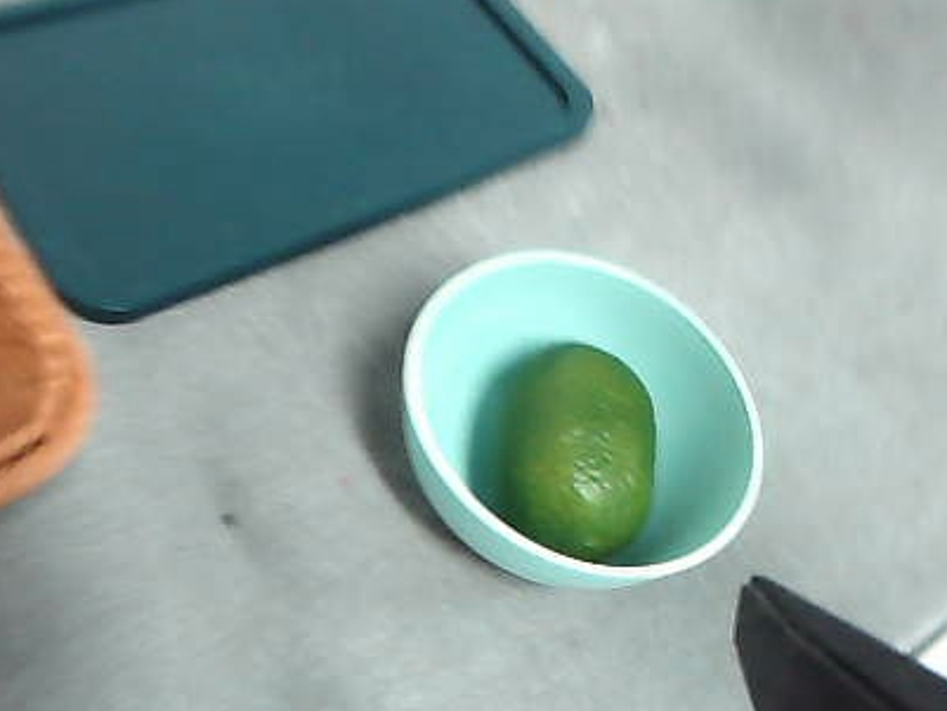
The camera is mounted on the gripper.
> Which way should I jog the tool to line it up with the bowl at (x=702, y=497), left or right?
Right.
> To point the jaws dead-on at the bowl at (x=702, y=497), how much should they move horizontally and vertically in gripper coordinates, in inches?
Right 4.6 inches, then down 3.8 inches.
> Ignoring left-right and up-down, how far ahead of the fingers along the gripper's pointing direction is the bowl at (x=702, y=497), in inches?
8.3 inches.
